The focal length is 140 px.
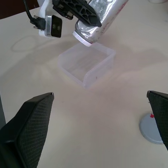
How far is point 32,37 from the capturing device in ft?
1.662

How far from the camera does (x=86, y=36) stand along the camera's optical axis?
263 millimetres

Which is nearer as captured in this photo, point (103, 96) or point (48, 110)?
point (48, 110)

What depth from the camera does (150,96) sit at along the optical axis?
0.097 meters

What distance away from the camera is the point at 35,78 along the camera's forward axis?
0.356m

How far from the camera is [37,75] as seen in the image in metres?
0.363

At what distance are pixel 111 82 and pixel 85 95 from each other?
64 mm

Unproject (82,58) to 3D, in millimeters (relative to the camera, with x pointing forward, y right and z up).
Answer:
(375, -3, 70)

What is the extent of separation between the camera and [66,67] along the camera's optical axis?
361 millimetres

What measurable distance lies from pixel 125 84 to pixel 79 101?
105 millimetres

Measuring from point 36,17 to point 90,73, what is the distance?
0.494 ft

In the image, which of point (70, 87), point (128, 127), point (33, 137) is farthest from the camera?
point (70, 87)

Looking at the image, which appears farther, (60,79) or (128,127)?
(60,79)

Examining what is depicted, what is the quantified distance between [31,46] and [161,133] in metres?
0.475

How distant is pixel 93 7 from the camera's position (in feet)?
0.777

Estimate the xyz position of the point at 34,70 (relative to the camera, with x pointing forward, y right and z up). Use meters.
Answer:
(0.380, -0.134, 0.038)

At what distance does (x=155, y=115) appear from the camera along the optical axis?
0.295 ft

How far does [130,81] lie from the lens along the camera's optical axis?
0.296 metres

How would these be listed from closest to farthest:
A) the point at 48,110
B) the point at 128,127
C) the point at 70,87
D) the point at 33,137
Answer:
the point at 33,137 < the point at 48,110 < the point at 128,127 < the point at 70,87

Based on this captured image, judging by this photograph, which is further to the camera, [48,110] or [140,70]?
[140,70]

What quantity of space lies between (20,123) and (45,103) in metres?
0.026

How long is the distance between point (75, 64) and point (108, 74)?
97 mm

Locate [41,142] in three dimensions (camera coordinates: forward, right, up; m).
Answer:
(0.078, -0.024, -0.033)
